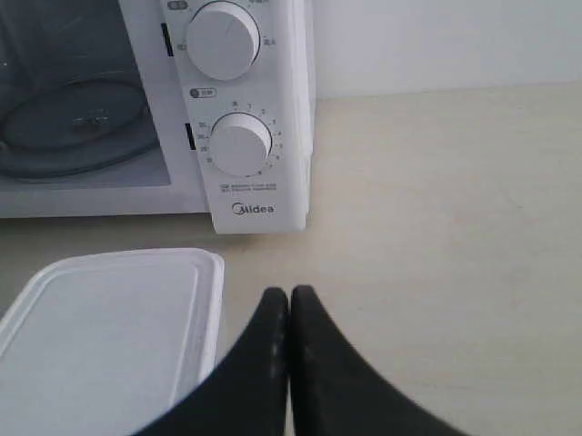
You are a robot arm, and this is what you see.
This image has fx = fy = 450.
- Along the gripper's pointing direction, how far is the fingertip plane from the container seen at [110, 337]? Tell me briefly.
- 121 mm ahead.
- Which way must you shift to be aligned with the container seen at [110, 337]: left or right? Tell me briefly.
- It's left for the container seen at [110, 337].
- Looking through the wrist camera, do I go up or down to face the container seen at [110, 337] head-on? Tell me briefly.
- Looks like down.
